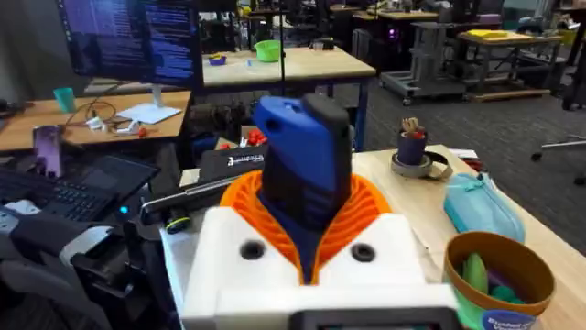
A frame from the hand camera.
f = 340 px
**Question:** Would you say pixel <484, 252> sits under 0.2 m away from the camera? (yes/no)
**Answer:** no

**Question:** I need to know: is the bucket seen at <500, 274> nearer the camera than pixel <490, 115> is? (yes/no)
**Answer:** yes

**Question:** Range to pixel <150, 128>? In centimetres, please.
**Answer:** 147.3 cm

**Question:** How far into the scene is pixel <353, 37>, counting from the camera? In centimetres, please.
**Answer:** 440.0 cm

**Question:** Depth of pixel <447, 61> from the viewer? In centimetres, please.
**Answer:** 403.9 cm

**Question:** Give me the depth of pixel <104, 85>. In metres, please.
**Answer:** 2.049 m

